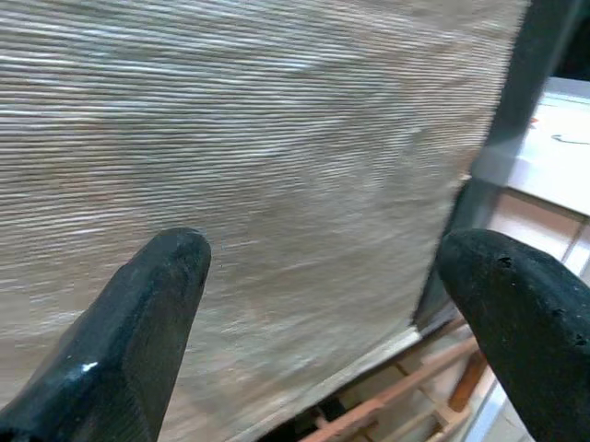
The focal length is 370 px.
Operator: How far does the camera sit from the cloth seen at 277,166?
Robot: 144 mm
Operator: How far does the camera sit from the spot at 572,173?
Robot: 369 mm
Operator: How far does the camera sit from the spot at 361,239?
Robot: 199 mm
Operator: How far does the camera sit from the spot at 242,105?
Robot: 126 mm
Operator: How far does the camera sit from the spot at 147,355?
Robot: 63 mm
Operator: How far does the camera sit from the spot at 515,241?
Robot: 80 mm
